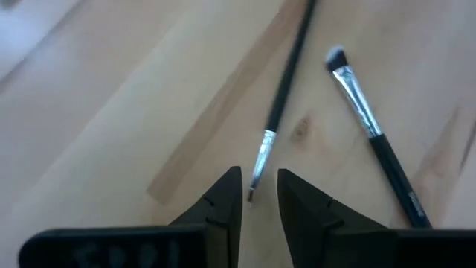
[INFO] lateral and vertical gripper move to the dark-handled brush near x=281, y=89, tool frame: Right by 1.2 cm and up by 3.5 cm
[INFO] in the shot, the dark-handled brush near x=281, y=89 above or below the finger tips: Above
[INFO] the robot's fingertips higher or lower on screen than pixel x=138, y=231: Higher
